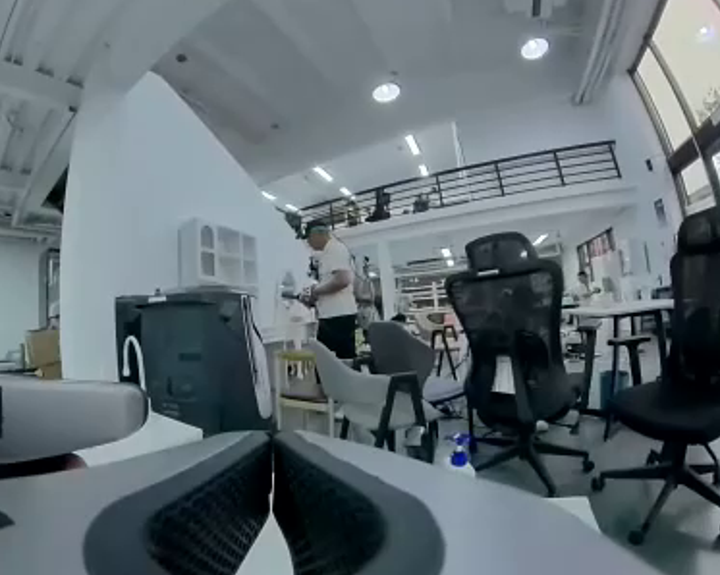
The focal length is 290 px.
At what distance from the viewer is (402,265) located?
698.3cm

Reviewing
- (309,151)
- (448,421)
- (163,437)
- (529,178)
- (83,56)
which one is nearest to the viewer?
(163,437)

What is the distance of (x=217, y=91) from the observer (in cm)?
488.1

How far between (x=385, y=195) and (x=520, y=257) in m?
5.846

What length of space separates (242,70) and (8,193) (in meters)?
4.599

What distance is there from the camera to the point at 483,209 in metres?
5.482

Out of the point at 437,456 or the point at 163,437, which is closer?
the point at 163,437

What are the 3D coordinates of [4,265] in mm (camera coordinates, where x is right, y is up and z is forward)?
(-4504, 346, 1984)

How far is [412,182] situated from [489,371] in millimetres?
5732

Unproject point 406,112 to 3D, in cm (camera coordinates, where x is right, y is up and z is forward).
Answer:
(115.1, 371.9, 597.5)

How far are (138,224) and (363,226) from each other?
4.841 metres

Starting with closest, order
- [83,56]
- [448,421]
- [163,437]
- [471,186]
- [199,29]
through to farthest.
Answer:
[163,437]
[83,56]
[448,421]
[199,29]
[471,186]

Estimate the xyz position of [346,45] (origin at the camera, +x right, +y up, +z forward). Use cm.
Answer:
(2.2, 434.0, 448.9)

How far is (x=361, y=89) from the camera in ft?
18.546

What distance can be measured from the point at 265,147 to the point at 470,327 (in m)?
7.396

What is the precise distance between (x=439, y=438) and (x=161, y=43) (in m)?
2.901

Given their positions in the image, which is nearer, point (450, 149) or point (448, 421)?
point (448, 421)

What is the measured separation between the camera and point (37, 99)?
0.949 m

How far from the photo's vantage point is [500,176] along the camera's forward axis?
544.4 centimetres

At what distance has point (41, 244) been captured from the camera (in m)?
2.503

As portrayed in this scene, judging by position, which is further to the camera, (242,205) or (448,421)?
(242,205)

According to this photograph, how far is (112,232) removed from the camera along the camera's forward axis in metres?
1.179

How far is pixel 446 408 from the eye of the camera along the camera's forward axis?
7.874ft
